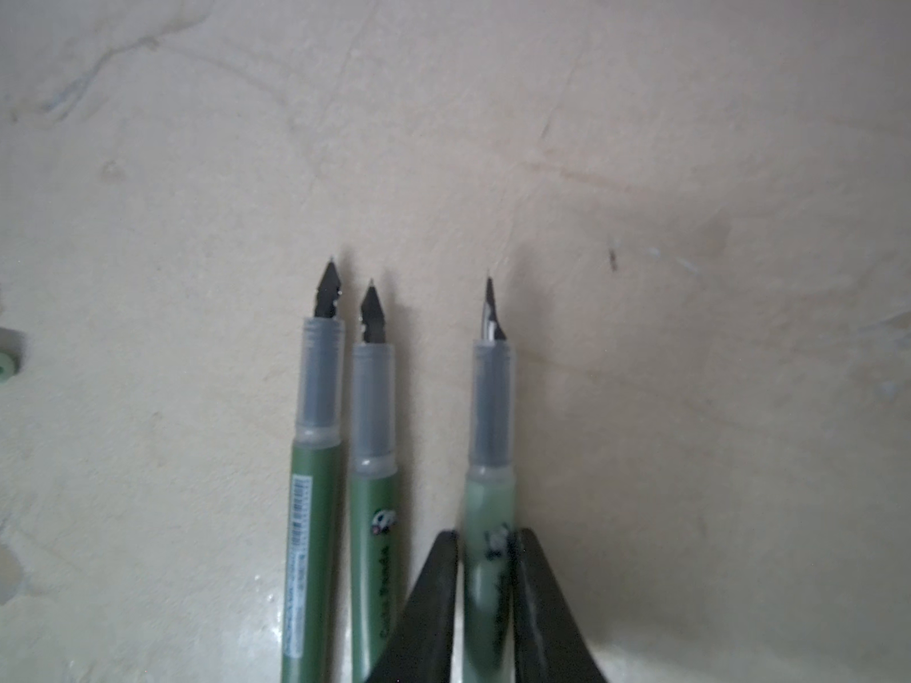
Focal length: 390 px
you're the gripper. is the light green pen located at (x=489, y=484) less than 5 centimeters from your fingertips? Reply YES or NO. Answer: YES
